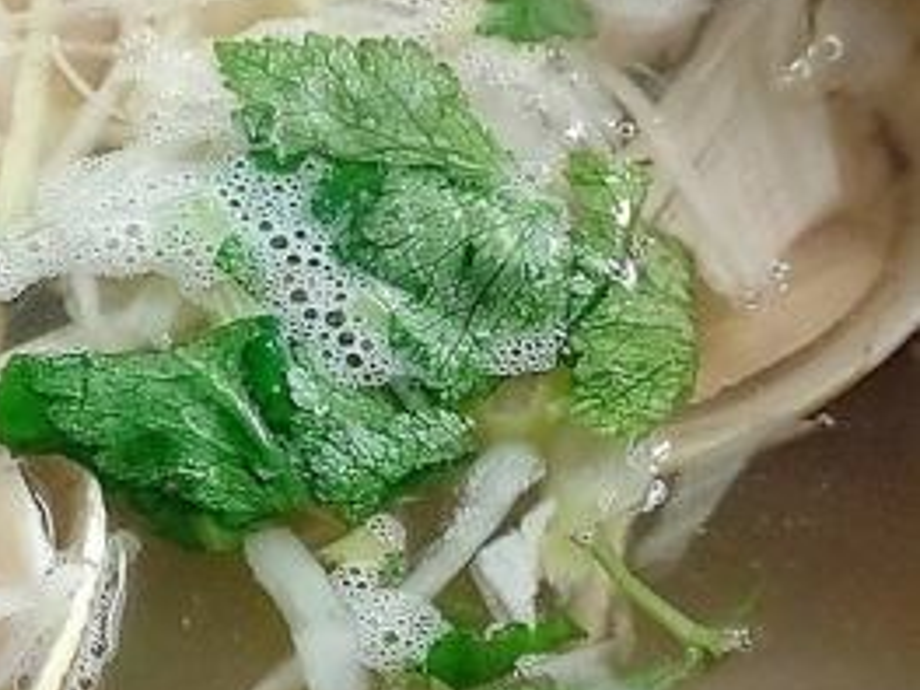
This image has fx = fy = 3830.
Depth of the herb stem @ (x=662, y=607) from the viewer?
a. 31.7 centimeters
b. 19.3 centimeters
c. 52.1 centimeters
a
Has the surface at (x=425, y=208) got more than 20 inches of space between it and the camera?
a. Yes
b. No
b
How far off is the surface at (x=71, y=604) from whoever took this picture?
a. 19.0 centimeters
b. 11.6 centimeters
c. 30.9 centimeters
c
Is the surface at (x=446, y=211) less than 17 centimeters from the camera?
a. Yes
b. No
b
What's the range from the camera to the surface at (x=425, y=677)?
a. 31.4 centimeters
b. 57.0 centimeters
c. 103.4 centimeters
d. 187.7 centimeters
a
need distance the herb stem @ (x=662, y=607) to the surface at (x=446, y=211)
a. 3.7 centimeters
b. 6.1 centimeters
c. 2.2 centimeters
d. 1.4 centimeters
a
